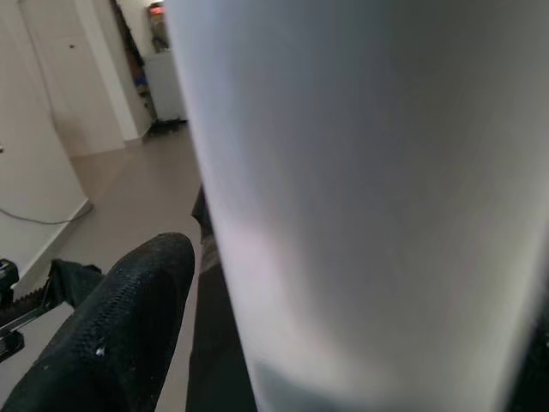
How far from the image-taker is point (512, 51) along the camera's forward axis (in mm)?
34

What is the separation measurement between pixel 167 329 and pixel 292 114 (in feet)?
0.191

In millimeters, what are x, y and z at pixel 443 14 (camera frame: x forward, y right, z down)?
(34, 17, -18)

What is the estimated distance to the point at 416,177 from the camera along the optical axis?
0.039 m

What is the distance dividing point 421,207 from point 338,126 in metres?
0.014

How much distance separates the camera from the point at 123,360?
0.062m

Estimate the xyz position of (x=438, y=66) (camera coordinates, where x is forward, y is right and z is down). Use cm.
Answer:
(3.6, 1.7, -1.4)

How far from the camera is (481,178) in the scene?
39mm

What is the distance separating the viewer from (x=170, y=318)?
0.249ft

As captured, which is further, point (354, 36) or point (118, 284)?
point (118, 284)

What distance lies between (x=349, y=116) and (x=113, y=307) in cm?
5.3

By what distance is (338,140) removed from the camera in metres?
0.037

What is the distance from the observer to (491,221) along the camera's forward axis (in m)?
0.042

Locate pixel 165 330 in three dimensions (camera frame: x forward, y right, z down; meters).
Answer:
(0.074, -0.023, 0.028)

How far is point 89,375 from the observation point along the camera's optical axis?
5.7 cm

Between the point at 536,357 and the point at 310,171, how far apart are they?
5.5 centimetres

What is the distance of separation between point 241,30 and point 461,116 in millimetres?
25

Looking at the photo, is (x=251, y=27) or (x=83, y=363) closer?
(x=251, y=27)

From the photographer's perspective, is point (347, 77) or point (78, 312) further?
point (78, 312)

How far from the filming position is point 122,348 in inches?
2.43
